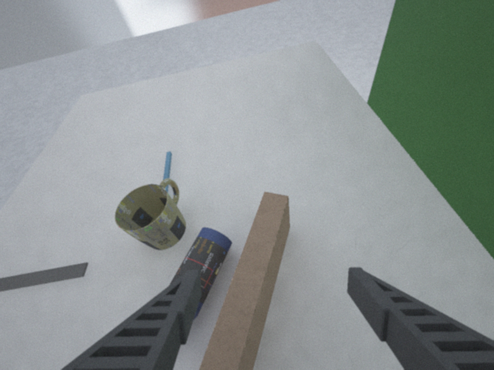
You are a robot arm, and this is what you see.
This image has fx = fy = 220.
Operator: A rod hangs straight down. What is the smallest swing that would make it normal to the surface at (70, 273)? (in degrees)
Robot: 1
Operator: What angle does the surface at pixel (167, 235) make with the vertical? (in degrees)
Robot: 4
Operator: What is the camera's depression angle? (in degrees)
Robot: 51
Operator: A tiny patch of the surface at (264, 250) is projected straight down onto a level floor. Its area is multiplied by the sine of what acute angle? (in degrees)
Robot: 90
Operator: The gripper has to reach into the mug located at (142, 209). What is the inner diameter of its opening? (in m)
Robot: 0.074
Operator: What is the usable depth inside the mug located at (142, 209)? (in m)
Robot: 0.070
